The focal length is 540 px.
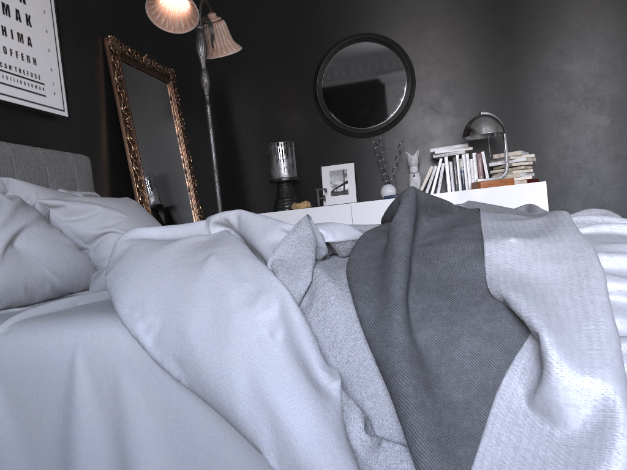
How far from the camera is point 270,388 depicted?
104 cm

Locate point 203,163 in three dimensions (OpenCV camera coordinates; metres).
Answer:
(-1.06, -0.80, 5.21)

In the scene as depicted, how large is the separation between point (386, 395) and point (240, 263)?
0.51m

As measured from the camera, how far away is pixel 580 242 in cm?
108

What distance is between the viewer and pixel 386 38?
15.8 feet

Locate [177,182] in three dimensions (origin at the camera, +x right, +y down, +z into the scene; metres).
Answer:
(-1.10, -0.51, 4.39)

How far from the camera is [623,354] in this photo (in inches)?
35.0

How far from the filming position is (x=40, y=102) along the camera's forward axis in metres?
2.98

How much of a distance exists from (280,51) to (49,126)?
256 centimetres

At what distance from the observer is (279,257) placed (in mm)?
1314

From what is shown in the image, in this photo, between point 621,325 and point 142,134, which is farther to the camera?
point 142,134

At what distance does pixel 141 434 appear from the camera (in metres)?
1.26

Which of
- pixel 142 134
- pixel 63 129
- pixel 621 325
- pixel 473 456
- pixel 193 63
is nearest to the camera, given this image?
pixel 473 456

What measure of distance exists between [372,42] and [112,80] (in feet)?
7.59

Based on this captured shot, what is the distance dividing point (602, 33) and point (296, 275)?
4.44 m

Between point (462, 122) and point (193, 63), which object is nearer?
point (462, 122)

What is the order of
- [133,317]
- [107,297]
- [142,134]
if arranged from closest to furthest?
[133,317], [107,297], [142,134]

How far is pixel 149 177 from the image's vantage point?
3.95m

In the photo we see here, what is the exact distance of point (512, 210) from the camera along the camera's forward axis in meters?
2.11

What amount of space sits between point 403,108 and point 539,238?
3.89 meters

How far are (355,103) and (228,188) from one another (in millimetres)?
1450

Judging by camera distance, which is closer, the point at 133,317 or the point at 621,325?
the point at 621,325

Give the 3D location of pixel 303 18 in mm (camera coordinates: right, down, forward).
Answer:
(-93, -2091, 4993)
